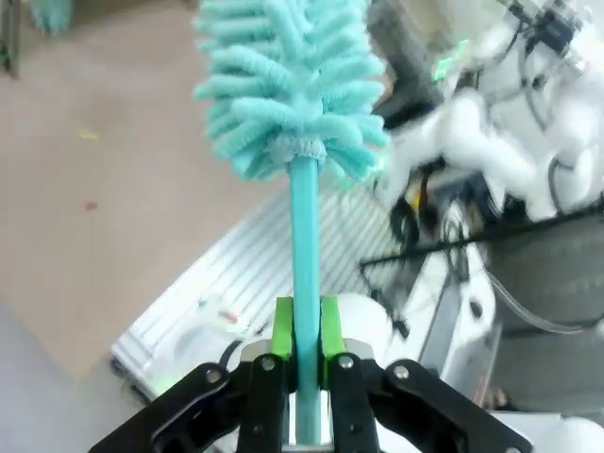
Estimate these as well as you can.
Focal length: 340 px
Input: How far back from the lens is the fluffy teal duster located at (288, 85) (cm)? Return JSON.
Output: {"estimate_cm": 10.6}
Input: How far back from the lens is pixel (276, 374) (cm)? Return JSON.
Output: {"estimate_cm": 9.9}
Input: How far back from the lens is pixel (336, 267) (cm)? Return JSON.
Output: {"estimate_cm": 94.0}
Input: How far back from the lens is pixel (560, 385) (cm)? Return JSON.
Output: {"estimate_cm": 184.6}
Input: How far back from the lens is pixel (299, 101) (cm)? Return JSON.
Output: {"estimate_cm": 10.9}
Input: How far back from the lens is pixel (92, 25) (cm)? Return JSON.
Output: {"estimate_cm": 44.6}
